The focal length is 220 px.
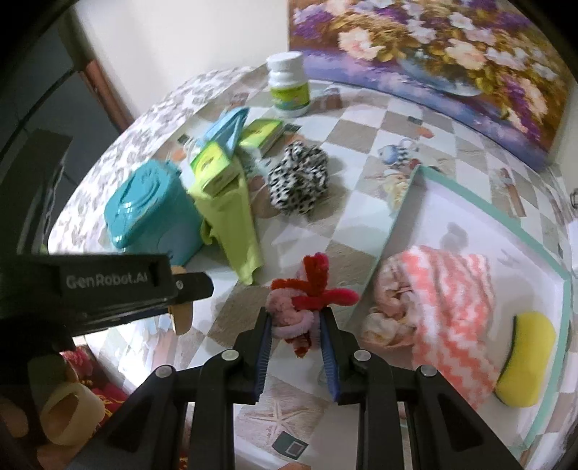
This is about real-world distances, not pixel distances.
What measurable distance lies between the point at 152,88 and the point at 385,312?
119.7cm

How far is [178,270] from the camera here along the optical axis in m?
0.138

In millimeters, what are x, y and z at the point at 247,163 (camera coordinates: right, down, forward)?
(-58, -118, 267)

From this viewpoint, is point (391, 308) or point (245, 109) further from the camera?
point (245, 109)

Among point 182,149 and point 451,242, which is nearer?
point 451,242

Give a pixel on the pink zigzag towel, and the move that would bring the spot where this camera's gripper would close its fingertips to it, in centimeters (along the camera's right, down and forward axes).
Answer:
[444,300], offset (11.4, -0.2, 0.8)

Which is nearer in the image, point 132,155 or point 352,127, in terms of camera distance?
point 352,127

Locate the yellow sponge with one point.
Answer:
(527, 357)

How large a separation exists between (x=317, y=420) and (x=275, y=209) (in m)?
0.206

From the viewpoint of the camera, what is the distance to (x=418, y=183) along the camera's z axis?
21.7 cm

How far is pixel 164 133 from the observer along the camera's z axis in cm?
34.7

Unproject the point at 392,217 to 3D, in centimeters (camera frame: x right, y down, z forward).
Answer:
(10.3, -3.9, 21.1)

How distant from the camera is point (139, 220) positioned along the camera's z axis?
140mm

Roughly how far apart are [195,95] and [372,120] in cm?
43.1

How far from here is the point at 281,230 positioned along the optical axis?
22.1cm

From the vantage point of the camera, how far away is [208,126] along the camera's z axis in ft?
1.039

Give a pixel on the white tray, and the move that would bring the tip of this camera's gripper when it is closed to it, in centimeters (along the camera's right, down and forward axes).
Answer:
(433, 220), offset (14.9, -7.3, 7.2)

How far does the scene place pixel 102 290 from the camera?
0.050 metres

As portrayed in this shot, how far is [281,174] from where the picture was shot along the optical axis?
0.191 m

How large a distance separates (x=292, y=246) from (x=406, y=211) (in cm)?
12.7
